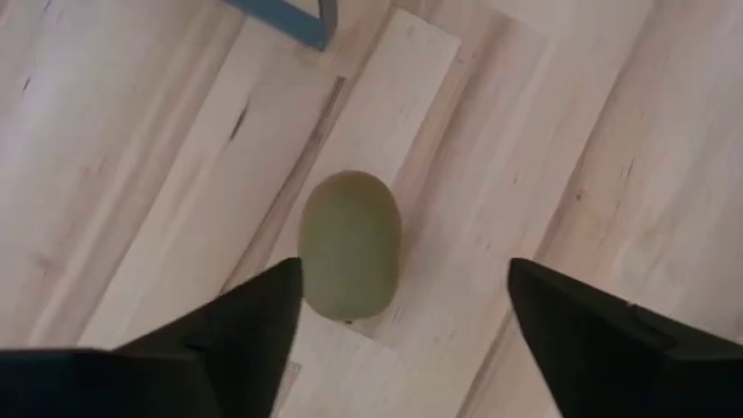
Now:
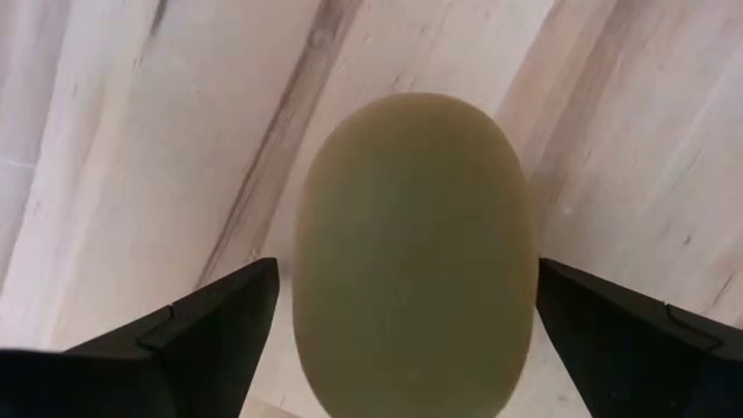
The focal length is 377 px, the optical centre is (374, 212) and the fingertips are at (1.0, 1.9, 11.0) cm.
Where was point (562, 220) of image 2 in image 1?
[424, 242]
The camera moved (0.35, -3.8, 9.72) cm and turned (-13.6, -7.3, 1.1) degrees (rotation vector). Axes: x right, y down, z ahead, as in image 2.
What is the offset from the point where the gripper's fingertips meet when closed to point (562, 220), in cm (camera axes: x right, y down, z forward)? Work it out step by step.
Match in image 1: (424, 242)
Lens distortion: small
Without the rotation = (424, 242) rotated by (13.6, 7.3, -1.1) degrees = (475, 150)
Disparity in x = 475 - 562 = -87 px
Pixels from centre = 475 - 374 = 101 px
Depth = (focal length * move right - pixels from centre * move ahead) / disparity = (377 * 0.35 - 101 * 9.72) / (-87) = (131.95 - 981.72) / (-87) = -849.77 / (-87) = 9.8 cm
Right of the camera = (x - centre x) * depth / focal length = (562 - 374) * 9.8 / 377 = 4.9 cm
Down from the camera = (y - centre y) * depth / focal length = (220 - 212) * 9.8 / 377 = 0.2 cm
Offset = (right, down, depth) - fingertips = (4.9, 0.2, 9.8) - (1.0, 1.9, 11.0) = (3.9, -1.7, -1.2) cm
Between the fingers? no
